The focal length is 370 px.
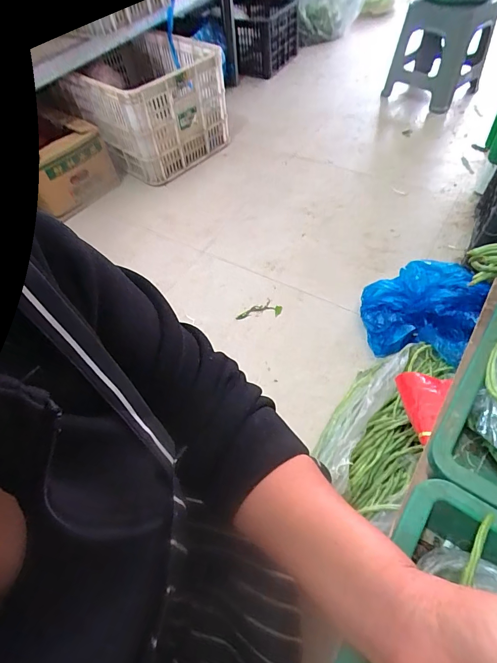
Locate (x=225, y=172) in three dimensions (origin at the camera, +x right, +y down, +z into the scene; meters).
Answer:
(-0.094, -0.638, 1.485)

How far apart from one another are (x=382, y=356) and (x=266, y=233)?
542 mm

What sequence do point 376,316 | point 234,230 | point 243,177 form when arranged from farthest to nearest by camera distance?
1. point 243,177
2. point 234,230
3. point 376,316

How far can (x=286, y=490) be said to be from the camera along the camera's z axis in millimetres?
274

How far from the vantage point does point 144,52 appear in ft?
4.964

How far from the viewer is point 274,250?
3.858ft

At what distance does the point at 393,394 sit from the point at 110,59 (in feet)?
5.427

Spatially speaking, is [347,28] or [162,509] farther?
[347,28]

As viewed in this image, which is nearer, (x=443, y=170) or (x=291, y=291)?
(x=291, y=291)

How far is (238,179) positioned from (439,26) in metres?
0.879

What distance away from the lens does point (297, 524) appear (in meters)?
0.259

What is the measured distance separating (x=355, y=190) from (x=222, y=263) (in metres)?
0.593

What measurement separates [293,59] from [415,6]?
0.683m

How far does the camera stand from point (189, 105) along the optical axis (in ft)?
4.241

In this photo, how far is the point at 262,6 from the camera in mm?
1603

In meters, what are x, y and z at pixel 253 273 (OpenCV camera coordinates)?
(0.016, -0.178, 1.127)

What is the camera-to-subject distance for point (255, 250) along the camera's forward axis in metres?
1.189

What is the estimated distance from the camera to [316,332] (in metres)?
1.012

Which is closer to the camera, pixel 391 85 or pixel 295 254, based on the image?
pixel 295 254

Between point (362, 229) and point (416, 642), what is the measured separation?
3.865 ft

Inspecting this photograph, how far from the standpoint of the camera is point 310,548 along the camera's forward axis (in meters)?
0.250

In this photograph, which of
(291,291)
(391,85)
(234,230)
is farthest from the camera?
(391,85)

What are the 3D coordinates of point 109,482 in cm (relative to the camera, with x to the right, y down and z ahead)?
(-8.0, 8.7, 21.2)
